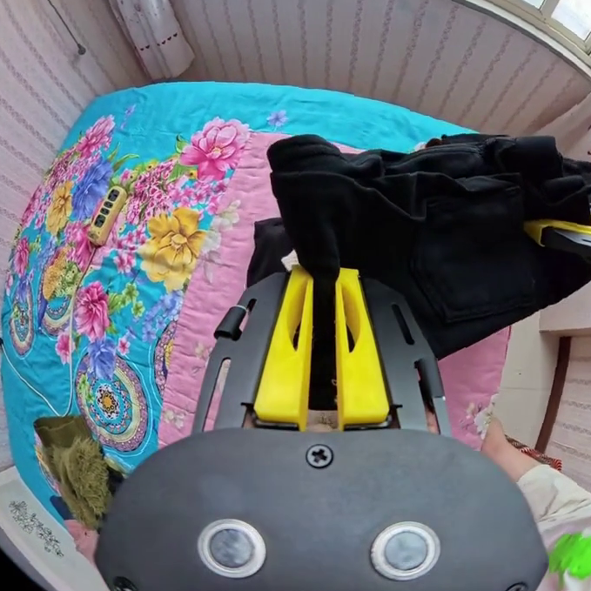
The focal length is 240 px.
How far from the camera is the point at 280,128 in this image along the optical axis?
19.88 inches

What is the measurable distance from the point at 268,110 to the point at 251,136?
0.090 meters

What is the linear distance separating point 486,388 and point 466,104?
1.337m

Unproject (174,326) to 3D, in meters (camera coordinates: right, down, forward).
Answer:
(-0.263, 0.072, 0.504)

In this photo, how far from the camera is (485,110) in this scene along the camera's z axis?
30.82 inches

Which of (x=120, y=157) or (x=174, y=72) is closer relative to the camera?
(x=120, y=157)

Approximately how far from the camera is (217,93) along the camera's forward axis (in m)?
0.548

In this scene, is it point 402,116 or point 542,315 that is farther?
point 542,315

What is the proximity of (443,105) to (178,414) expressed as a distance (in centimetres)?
166.0

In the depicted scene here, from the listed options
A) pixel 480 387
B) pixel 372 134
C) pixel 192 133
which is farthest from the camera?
pixel 192 133

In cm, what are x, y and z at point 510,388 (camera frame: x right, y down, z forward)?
(95.3, 47.0, 80.2)

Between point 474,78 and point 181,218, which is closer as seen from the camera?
point 181,218

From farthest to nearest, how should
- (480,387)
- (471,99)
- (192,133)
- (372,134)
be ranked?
(471,99) → (192,133) → (372,134) → (480,387)

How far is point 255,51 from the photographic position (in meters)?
0.789

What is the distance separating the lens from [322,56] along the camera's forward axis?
2.529 ft

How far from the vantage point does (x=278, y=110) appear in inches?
20.11

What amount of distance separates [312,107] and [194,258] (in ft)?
1.525

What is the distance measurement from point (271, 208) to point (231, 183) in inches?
5.06

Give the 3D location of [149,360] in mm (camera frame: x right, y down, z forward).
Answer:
(-335, 155, 505)

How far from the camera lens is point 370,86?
899 millimetres

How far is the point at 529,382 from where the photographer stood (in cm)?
78.1

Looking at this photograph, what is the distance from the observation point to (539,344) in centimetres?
81.0

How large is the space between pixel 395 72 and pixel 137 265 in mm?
1302
